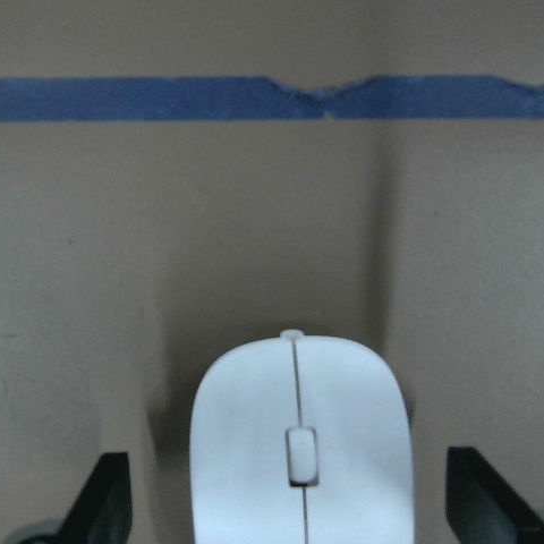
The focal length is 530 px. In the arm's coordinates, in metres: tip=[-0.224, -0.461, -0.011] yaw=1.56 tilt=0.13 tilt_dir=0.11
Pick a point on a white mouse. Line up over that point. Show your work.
White mouse: pixel (300, 443)
Where the gripper would land: (284, 461)
Gap right in the image ~ 0.002 m
Gap up in the image ~ 0.022 m
Image right, in the arm's axes = (cos(yaw), sin(yaw)) = (cos(1.56), sin(1.56)) = (0.011, 1.000)
Image up, in the arm's axes = (-sin(yaw), cos(yaw)) = (-1.000, 0.011)
Move = gap right * image right + gap up * image up = 0.002 * (0.011, 1.000) + 0.022 * (-1.000, 0.011) = (-0.022, 0.002) m
New position = tip + move = (-0.224, -0.461) + (-0.022, 0.002) = (-0.246, -0.459) m
Distance to move = sqrt((-0.022)**2 + 0.002**2) = 0.022 m
Lined up already (within 0.02 m)? 0.022 >= 0.02, so no
